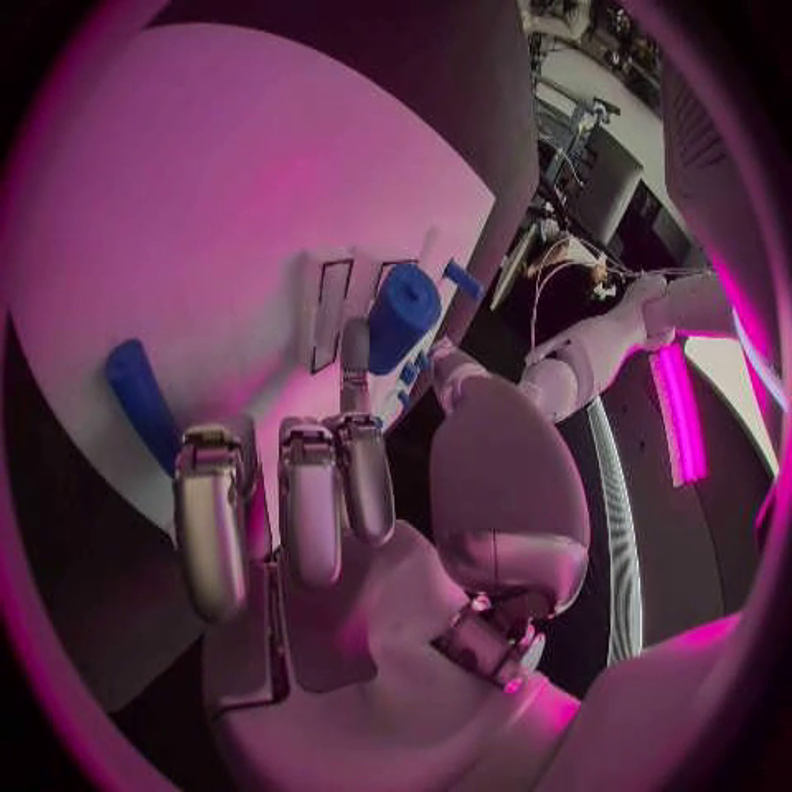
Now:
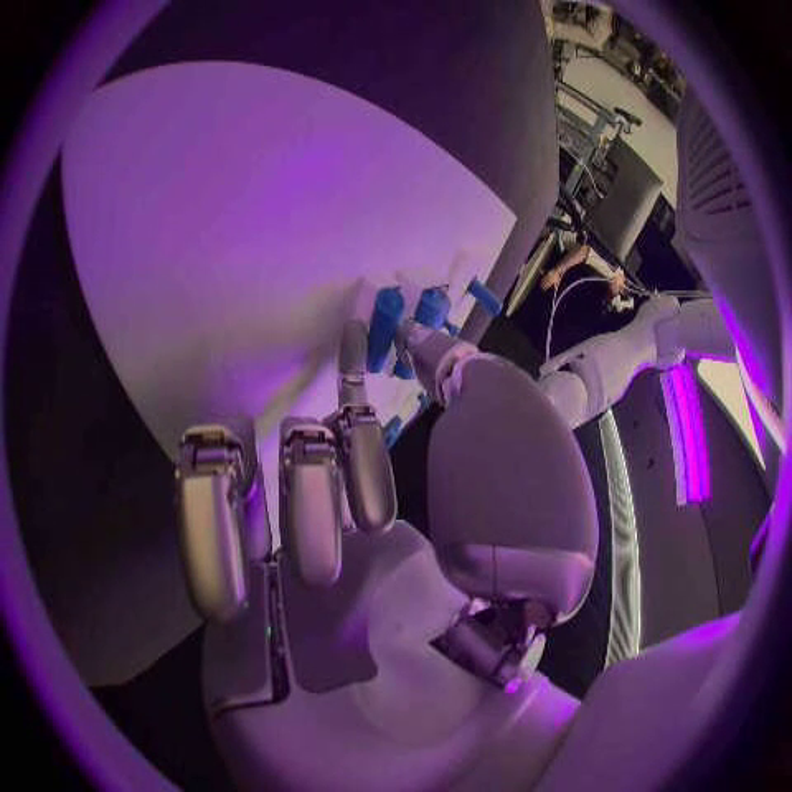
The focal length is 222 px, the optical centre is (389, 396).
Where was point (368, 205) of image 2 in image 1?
[313, 158]
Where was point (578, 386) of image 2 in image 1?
[566, 374]
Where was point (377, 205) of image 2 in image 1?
[324, 159]
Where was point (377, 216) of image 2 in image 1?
[325, 173]
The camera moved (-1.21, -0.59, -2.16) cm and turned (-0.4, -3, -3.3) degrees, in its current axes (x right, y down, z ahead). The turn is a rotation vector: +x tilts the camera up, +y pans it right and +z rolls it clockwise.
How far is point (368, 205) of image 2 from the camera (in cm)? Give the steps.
Match in image 1: (313, 158)
Lens distortion: too large to triangulate
Depth by eye ≈ 8.6 cm
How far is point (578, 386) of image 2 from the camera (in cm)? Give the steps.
Match in image 1: (566, 374)
Lens distortion: too large to triangulate
Depth by eye ≈ 28.9 cm
